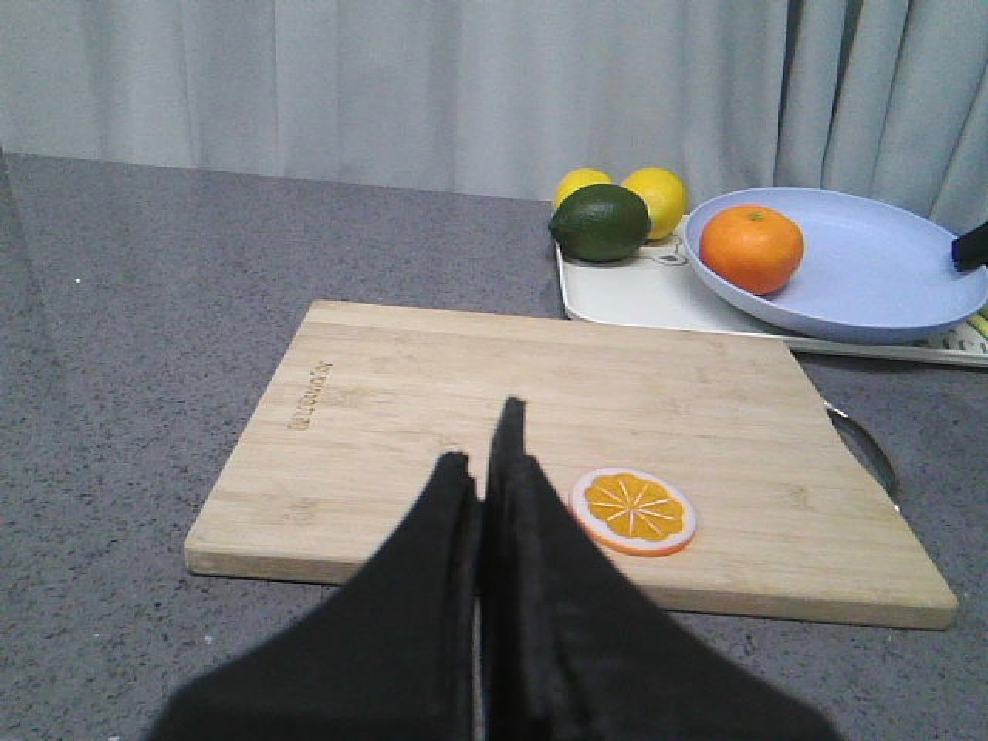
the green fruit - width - 8.5 cm
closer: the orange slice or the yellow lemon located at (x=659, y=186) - The orange slice
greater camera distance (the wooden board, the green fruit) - The green fruit
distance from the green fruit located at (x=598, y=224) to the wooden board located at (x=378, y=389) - 28.3 cm
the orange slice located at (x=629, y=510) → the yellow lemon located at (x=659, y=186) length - 42.4 cm
